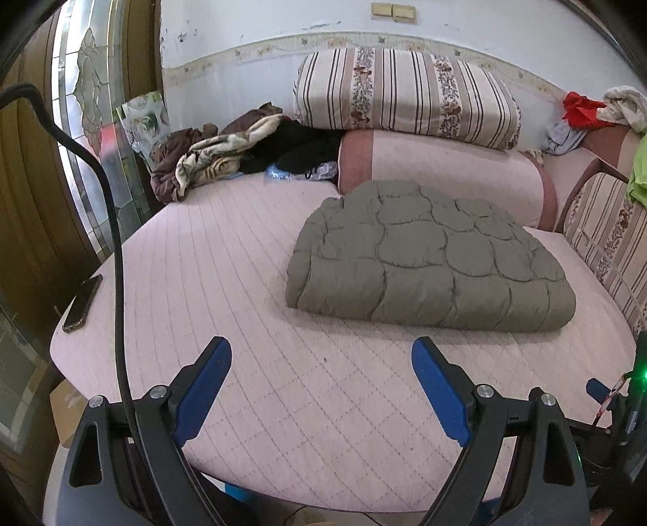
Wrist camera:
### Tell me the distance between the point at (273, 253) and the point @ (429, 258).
28.8 cm.

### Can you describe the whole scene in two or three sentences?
A wide-angle view shows a pale pink quilted bed or sofa with a folded grey quilted item on it, and striped and pink cushions along the back and right. Dark and patterned clothes are heaped at the back left, more fabrics are piled at the back right, and a phone lies near the left edge. A pale wall with a light switch rises behind, a patterned glass panel is on the left, and black gripper jaws with blue pads reach in from the bottom.

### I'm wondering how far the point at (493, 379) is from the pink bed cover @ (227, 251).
51.2 cm.

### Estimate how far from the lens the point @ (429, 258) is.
29.8 cm.

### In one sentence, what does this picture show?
A folded grey quilted item lies on a pale pink quilted surface with cushions and piled clothes behind it, seen between the black and blue jaws of a gripper.

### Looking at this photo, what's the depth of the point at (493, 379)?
24.9 cm.

